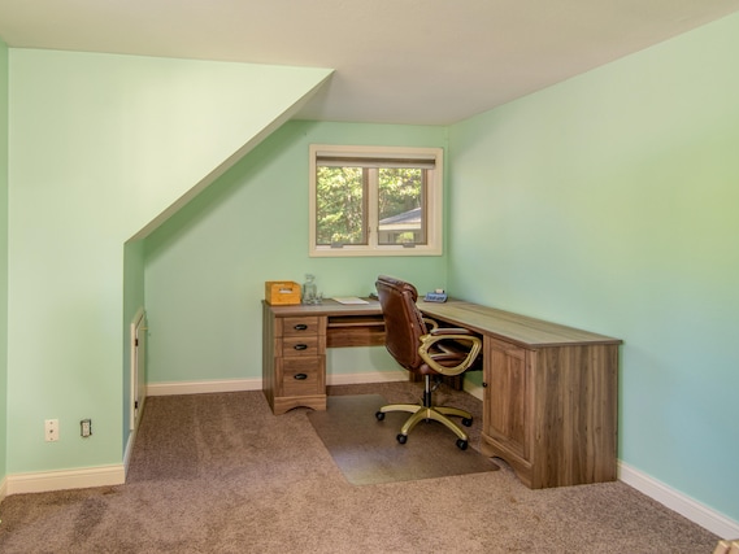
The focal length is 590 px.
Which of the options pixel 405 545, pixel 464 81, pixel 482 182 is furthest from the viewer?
pixel 482 182

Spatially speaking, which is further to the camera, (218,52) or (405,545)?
(218,52)

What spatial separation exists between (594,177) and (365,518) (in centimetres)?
215

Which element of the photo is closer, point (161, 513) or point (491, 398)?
point (161, 513)

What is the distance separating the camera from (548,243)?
3678mm

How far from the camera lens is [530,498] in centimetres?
282

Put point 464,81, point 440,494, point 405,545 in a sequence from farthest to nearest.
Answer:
point 464,81, point 440,494, point 405,545

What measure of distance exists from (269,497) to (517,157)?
2.67m

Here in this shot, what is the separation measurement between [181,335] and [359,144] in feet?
6.93

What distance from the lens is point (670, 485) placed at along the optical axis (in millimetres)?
2783

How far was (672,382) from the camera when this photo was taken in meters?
2.75

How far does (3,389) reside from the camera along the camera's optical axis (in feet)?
9.04

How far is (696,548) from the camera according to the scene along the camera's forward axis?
241cm

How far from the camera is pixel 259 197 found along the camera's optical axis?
15.5 ft

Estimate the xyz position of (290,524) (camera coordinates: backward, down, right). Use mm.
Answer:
(-2551, 1076, -344)

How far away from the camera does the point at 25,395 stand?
284 cm

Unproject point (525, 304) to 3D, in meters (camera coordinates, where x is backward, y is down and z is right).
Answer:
(-3.94, 0.18, 1.04)

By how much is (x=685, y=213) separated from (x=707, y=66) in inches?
24.8

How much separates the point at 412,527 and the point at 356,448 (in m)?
0.99

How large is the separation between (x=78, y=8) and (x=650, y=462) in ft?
10.7

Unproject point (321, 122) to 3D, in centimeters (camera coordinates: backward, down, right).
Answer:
(-483, -127, -39)

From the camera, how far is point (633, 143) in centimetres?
297
